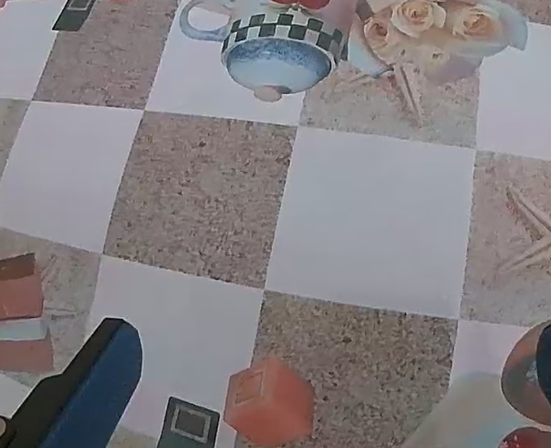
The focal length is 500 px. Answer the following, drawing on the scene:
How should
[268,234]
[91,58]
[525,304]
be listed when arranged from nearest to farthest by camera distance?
[525,304], [268,234], [91,58]

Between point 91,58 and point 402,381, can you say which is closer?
point 402,381

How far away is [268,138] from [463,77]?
0.080m

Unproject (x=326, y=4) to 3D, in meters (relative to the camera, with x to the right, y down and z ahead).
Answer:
(0.020, -0.093, 0.197)

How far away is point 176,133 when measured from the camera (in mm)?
196

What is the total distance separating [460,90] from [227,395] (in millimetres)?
141

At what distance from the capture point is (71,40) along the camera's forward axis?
22.2 cm

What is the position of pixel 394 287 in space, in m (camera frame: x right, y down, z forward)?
(0.040, 0.022, 0.165)

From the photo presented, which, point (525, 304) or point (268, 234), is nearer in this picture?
point (525, 304)

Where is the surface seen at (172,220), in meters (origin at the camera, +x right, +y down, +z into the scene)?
(-0.039, -0.001, 0.187)

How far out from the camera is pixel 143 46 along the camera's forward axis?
21.1 cm

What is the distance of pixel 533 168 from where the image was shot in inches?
6.46

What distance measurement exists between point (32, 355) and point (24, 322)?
0.014 metres

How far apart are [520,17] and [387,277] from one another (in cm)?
12.3

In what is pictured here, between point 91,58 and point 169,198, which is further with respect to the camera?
point 91,58

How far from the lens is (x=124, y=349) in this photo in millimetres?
104

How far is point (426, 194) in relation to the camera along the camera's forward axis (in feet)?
0.559

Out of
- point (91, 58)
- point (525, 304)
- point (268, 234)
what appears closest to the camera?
point (525, 304)

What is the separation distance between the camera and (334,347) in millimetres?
164

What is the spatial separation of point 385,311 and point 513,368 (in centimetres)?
4.9

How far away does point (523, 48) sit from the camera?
175mm

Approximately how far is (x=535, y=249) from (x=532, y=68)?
0.073 m

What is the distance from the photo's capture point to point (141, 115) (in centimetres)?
20.2
